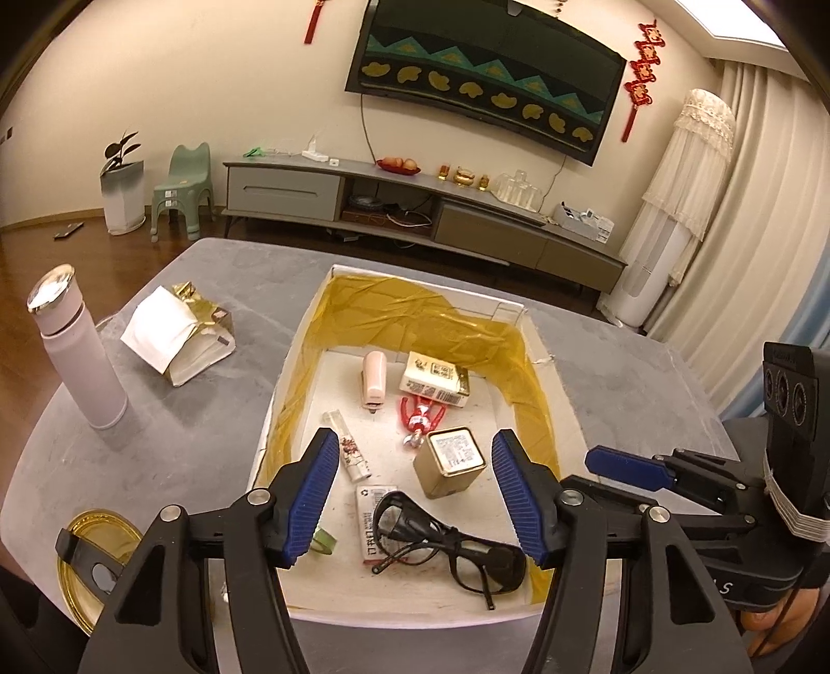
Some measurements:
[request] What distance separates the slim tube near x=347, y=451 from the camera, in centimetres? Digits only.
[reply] 28.6
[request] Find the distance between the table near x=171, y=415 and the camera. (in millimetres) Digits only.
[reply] 264
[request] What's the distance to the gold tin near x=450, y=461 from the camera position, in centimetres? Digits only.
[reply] 26.0
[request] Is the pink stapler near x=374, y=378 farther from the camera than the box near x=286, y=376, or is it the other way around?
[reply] pink stapler
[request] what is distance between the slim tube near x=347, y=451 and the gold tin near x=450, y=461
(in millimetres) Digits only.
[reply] 97
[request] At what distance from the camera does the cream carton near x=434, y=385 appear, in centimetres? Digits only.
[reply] 34.1
